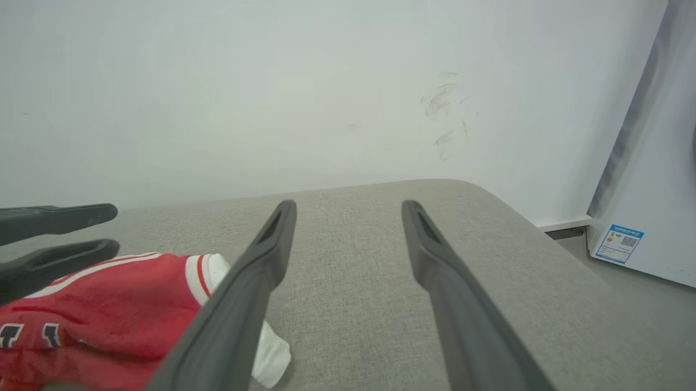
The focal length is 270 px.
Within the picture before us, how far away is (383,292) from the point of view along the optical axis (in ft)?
0.820

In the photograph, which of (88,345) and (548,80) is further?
(548,80)

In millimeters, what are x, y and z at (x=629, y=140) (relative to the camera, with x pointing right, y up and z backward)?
(749, 138, -665)

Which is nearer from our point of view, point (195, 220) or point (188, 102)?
point (195, 220)

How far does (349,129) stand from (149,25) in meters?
0.409

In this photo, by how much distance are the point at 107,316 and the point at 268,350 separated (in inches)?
5.29

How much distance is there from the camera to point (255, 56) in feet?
1.634

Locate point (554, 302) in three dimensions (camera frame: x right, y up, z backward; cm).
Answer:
(19.2, -10.1, -23.8)

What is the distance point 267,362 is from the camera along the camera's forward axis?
6.91 inches

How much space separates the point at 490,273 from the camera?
268 mm

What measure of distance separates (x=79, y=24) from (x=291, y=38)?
1.223 feet

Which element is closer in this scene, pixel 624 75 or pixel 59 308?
pixel 59 308

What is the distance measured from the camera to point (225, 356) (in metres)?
0.056

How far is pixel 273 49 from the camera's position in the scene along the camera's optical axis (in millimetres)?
497

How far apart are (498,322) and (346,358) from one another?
0.557ft

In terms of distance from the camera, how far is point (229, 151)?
568 millimetres

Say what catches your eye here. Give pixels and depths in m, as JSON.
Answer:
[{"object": "garment", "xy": [109, 294], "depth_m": 0.205}]

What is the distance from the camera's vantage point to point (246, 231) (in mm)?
342
